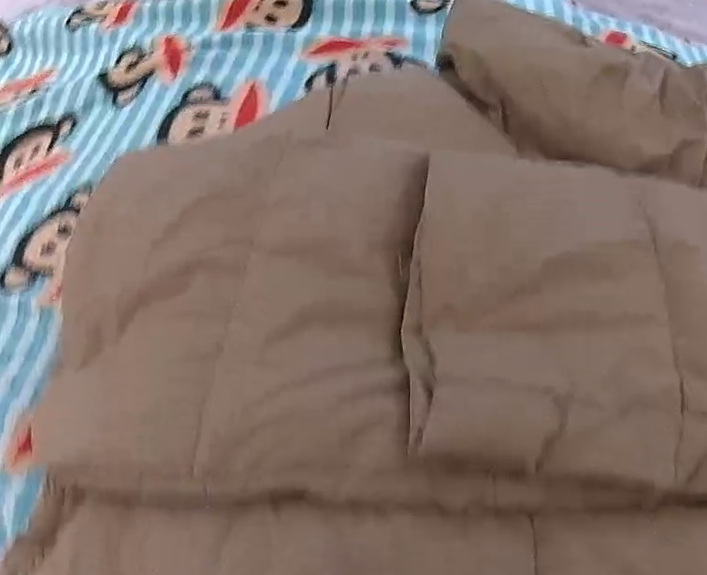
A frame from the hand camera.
depth of the spot at pixel (x=532, y=127) Answer: Roughly 10.5 in.
Need the closer of the spot at pixel (x=399, y=1) and the spot at pixel (x=310, y=473) to the camera. Answer: It's the spot at pixel (x=310, y=473).
How far into the scene is the spot at pixel (x=32, y=343), counting from the camera? Answer: Roughly 10.0 in from the viewpoint.
